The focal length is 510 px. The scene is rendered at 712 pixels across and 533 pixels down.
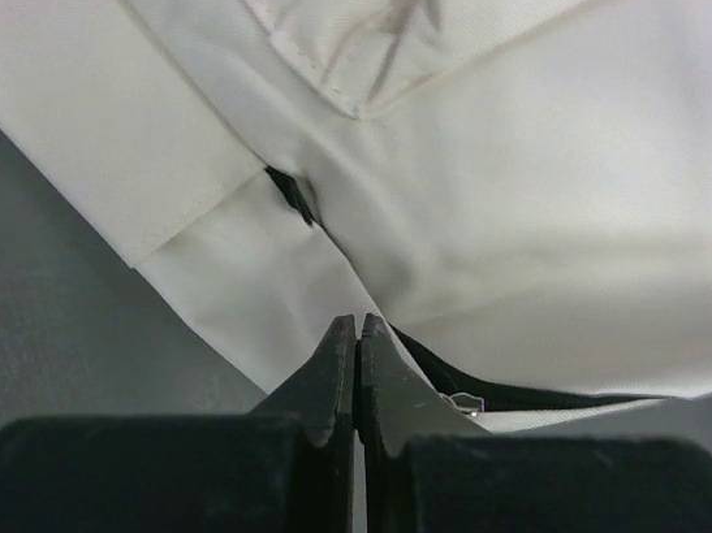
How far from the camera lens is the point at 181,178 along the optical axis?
0.591ft

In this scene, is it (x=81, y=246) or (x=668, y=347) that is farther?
(x=668, y=347)

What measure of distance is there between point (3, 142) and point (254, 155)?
94mm

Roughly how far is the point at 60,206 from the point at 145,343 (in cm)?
6.3

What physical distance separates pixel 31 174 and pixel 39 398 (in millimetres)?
86

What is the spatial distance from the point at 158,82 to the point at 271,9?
4.9 centimetres

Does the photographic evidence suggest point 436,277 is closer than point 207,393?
Yes

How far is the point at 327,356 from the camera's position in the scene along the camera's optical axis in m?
0.109

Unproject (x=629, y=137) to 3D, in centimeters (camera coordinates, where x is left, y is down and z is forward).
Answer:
(-10.0, -4.7, 18.4)

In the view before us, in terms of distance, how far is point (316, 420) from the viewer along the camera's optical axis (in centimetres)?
7.6

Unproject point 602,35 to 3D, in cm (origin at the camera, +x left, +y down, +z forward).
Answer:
(-8.4, -7.9, 17.1)

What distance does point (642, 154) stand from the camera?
0.187 meters

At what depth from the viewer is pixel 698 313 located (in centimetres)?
21.7

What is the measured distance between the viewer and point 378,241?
0.597 ft

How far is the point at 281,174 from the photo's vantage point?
184mm

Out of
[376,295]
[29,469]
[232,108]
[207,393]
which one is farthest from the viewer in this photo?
[207,393]

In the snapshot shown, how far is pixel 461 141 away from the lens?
0.564 ft

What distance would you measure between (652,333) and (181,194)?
202mm

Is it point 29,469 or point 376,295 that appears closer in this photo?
point 29,469

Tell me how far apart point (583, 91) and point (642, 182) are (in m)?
0.044

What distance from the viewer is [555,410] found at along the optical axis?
22.8 cm

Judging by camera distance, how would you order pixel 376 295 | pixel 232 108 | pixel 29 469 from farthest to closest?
1. pixel 376 295
2. pixel 232 108
3. pixel 29 469

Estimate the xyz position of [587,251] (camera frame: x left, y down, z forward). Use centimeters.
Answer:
(-8.9, -0.6, 19.6)
